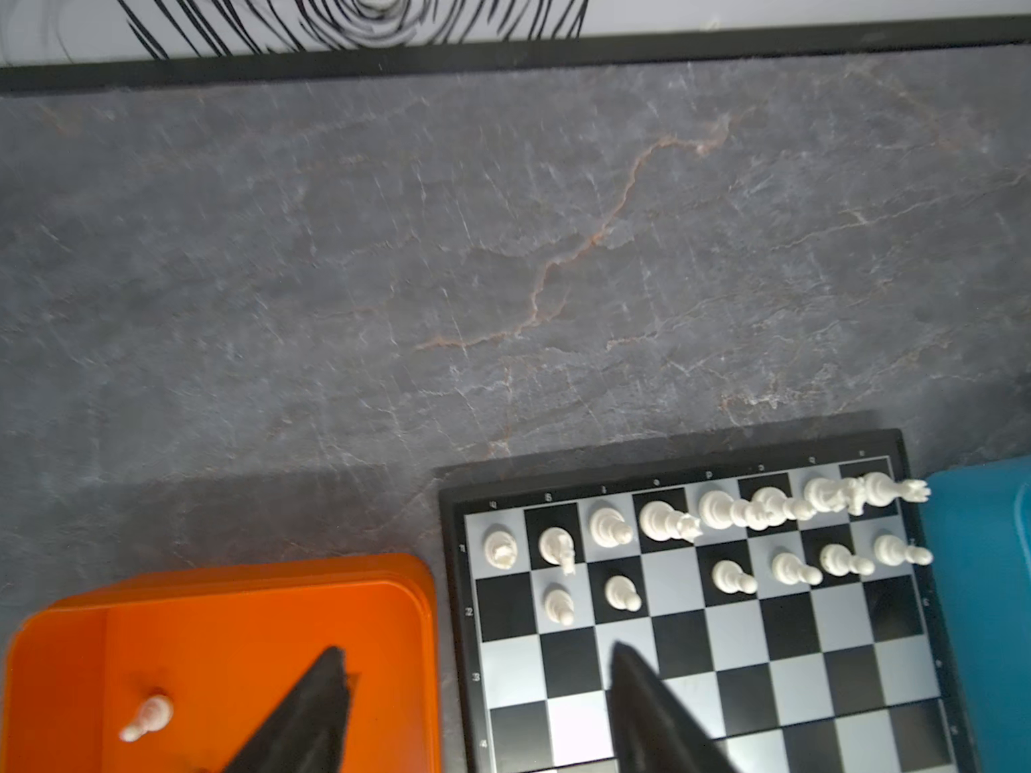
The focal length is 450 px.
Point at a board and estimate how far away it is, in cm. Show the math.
Pixel: (808, 674)
Opposite edges: (459, 679), (938, 615)
Size in pixels = sqrt((938 - 459)^2 + (679 - 615)^2) = 483 px
Actual size ≈ 27.4 cm
Depth = focal length * actual size / size in pixels = 450 * 27.4 / 483 = 25.5 cm
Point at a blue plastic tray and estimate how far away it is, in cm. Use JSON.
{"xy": [1005, 609], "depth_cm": 23.6}
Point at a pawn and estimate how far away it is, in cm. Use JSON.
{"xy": [898, 554], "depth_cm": 24.9}
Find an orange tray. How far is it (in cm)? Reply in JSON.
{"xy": [214, 638], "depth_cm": 24.9}
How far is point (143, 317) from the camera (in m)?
0.272
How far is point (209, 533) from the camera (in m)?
0.259
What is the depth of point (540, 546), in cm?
24.5
